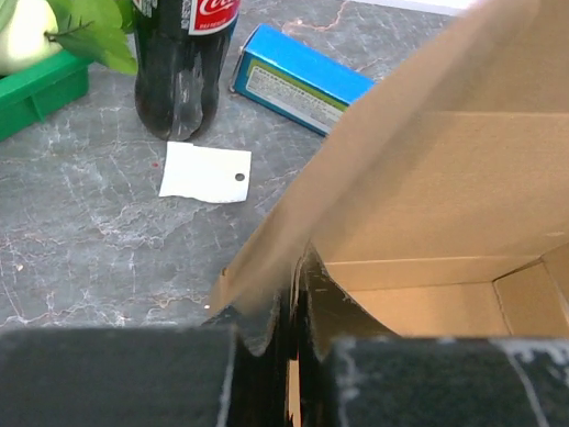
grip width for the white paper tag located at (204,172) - 6.7 centimeters
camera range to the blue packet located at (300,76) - 35.3 centimeters
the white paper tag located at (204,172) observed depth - 34.2 centimeters
